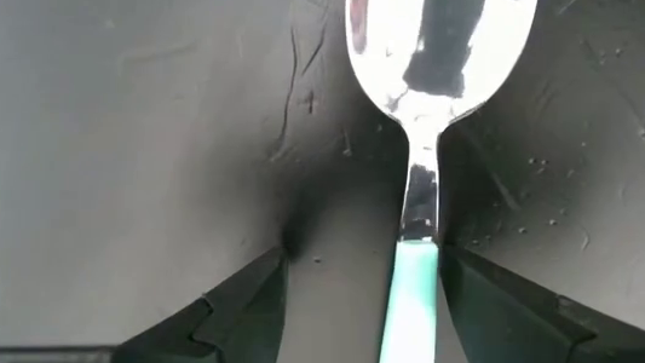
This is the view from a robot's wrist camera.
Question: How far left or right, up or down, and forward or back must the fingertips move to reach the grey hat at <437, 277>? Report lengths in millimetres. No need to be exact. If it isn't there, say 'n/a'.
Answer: n/a

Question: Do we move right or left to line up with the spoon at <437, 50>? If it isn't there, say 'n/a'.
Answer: Right.

